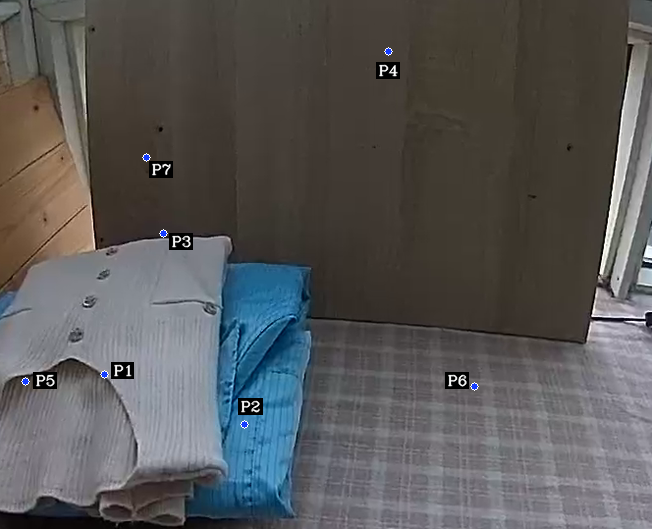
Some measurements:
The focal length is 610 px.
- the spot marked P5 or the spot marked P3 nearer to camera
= spot marked P5
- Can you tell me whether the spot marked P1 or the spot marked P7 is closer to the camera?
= spot marked P1
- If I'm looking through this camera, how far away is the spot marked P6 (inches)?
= 21.0
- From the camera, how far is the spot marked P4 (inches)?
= 21.7
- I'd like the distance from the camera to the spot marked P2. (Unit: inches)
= 15.7
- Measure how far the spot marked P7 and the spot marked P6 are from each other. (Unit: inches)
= 16.1
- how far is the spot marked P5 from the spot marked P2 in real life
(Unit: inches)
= 6.7
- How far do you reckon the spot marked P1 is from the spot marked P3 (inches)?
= 10.6
